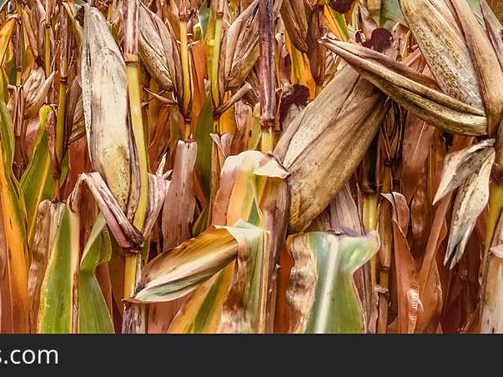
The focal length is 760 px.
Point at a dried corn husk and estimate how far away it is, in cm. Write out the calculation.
Position in the image: (106, 106)
Edge pixels: (93, 7), (124, 209)
Apparent size = √((124 - 93)² + (209 - 7)²) = 204 px
True size ≈ 23.2 cm
Depth = focal length × true size / apparent size = 760 × 23.2 / 204 = 86.4 cm
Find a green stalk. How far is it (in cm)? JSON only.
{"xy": [133, 95], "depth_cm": 87.1}
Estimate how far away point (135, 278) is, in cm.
87.0
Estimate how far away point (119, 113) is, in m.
0.86
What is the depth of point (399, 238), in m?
0.91
